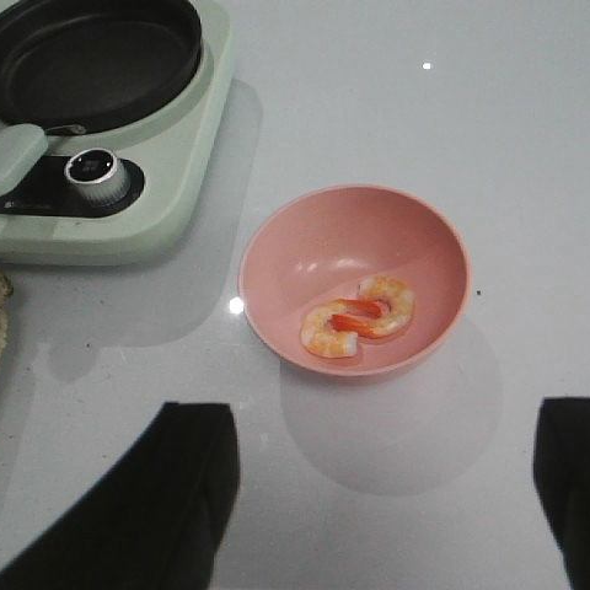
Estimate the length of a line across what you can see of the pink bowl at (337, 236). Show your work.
Actual size: about 13.4 cm
Opposite edges: (239, 280), (468, 280)
Size in the image = 468 - 239 = 229 px
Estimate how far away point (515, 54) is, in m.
0.56
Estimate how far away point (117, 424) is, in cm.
36.7
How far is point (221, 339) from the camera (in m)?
0.40
